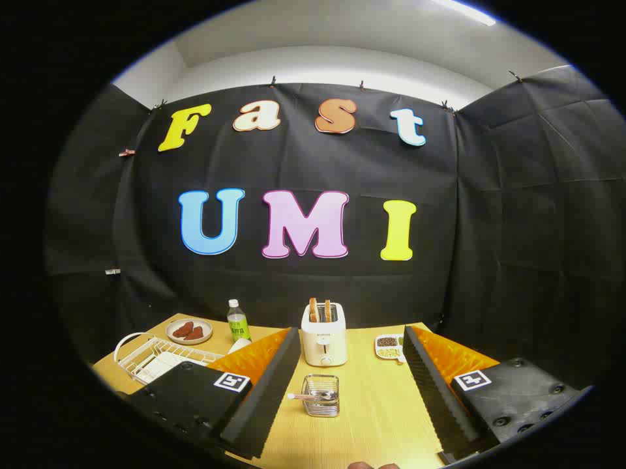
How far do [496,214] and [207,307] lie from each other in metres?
1.387

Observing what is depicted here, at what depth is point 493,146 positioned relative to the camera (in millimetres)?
679

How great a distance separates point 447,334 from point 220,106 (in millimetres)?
1843

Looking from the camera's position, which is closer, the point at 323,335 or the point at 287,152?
the point at 323,335

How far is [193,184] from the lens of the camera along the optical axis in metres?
0.839

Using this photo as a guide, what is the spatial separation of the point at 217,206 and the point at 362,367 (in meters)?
0.859

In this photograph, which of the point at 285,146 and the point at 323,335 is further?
the point at 285,146

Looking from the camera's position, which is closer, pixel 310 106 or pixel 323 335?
pixel 323 335

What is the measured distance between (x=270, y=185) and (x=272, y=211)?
12.3 cm

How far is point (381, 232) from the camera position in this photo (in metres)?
0.869

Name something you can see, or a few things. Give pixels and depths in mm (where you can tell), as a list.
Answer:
- white wire dish rack (151, 355)
- green-labelled bottle (237, 320): 558 mm
- white toaster (324, 334): 486 mm
- small wire basket (321, 395)

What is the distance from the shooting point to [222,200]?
840mm

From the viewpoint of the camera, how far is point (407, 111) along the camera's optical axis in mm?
891

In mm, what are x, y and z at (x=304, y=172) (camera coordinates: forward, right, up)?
(861, -45, 297)

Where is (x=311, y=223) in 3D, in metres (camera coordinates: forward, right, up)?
(0.852, -0.008, 0.049)

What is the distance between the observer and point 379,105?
88.7cm

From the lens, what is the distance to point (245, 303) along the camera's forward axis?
83.5 centimetres

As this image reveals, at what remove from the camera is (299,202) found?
855mm
